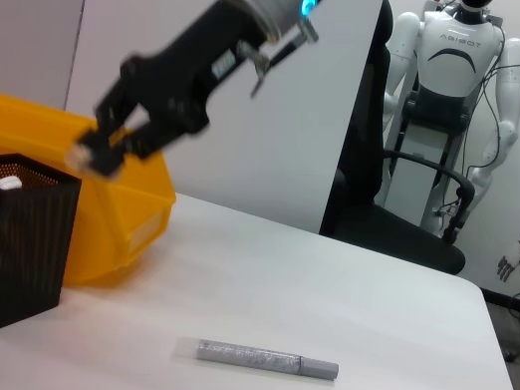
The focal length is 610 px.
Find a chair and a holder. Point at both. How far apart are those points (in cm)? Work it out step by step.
Chair: at (399, 218), depth ≈ 218.1 cm
Holder: at (30, 228), depth ≈ 44.3 cm
Offset across the image ≈ 54.3 cm
Depth offset = 218.1 − 44.3 = 173.8 cm
Distance = √(offset across the image² + depth offset²) = √(54.3² + 173.8²) = 182.1 cm
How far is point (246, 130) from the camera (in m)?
0.885
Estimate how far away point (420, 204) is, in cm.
266.0
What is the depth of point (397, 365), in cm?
54.5
